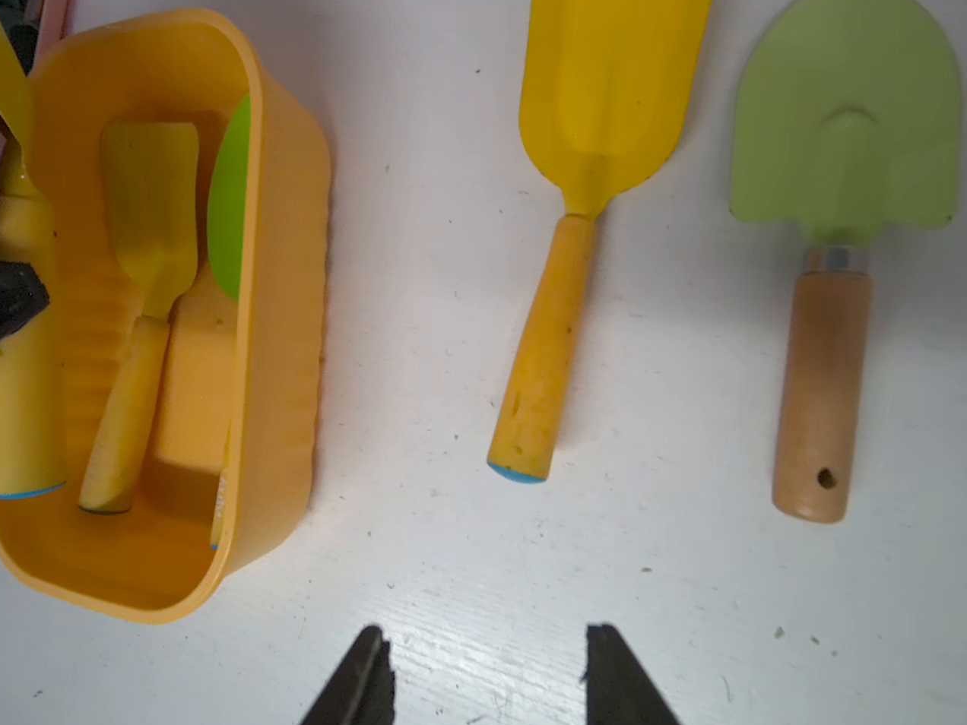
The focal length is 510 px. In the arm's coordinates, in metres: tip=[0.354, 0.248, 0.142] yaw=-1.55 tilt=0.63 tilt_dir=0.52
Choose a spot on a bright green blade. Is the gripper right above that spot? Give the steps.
Bright green blade: pixel (230, 200)
Going straight down, the gripper lands at: (583, 514)
Error right in the picture ≈ -0.173 m
Error up in the picture ≈ 0.140 m
Picture right, in the arm's axes = (cos(yaw), sin(yaw)) = (cos(-1.55), sin(-1.55)) = (0.021, -1.000)
Picture up, in the arm's axes = (-sin(yaw), cos(yaw)) = (1.000, 0.021)
Move = error right × picture right + error up × picture up = -0.173 × (0.021, -1.000) + 0.140 × (1.000, 0.021) = (0.136, 0.176) m
Goal = tip + move = (0.354, 0.248) + (0.136, 0.176) = (0.490, 0.424) m
Distance to move = √(0.136² + 0.176²) = 0.222 m
Lined up (within 0.02 m)? 0.222 ≥ 0.02, so no
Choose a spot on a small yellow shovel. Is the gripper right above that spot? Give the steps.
Small yellow shovel: pixel (142, 240)
Going straight down, the gripper lands at: (583, 514)
Error right in the picture ≈ -0.236 m
Error up in the picture ≈ 0.127 m
Picture right, in the arm's axes = (cos(yaw), sin(yaw)) = (cos(-1.55), sin(-1.55)) = (0.021, -1.000)
Picture up, in the arm's axes = (-sin(yaw), cos(yaw)) = (1.000, 0.021)
Move = error right × picture right + error up × picture up = -0.236 × (0.021, -1.000) + 0.127 × (1.000, 0.021) = (0.122, 0.239) m
Goal = tip + move = (0.354, 0.248) + (0.122, 0.239) = (0.476, 0.487) m
Distance to move = √(0.122² + 0.239²) = 0.268 m
Lined up (within 0.02 m)? 0.268 ≥ 0.02, so no
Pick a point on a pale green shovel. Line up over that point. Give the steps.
Pale green shovel: pixel (844, 136)
Going straight down, the gripper lands at: (583, 514)
Error right in the picture ≈ 0.096 m
Error up in the picture ≈ 0.133 m
Picture right, in the arm's axes = (cos(yaw), sin(yaw)) = (cos(-1.55), sin(-1.55)) = (0.021, -1.000)
Picture up, in the arm's axes = (-sin(yaw), cos(yaw)) = (1.000, 0.021)
Move = error right × picture right + error up × picture up = 0.096 × (0.021, -1.000) + 0.133 × (1.000, 0.021) = (0.135, -0.093) m
Goal = tip + move = (0.354, 0.248) + (0.135, -0.093) = (0.489, 0.155) m
Distance to move = √(0.135² + (-0.093)²) = 0.164 m
Lined up to begin with (within 0.02 m)? 0.164 ≥ 0.02, so no
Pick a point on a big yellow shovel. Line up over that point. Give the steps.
Big yellow shovel: pixel (603, 106)
Going straight down, the gripper lands at: (583, 514)
Error right in the picture ≈ 0.012 m
Error up in the picture ≈ 0.159 m
Picture right, in the arm's axes = (cos(yaw), sin(yaw)) = (cos(-1.55), sin(-1.55)) = (0.021, -1.000)
Picture up, in the arm's axes = (-sin(yaw), cos(yaw)) = (1.000, 0.021)
Move = error right × picture right + error up × picture up = 0.012 × (0.021, -1.000) + 0.159 × (1.000, 0.021) = (0.159, -0.009) m
Goal = tip + move = (0.354, 0.248) + (0.159, -0.009) = (0.513, 0.239) m
Distance to move = √(0.159² + (-0.009)²) = 0.159 m
Lined up to begin with (within 0.02 m)? 0.159 ≥ 0.02, so no
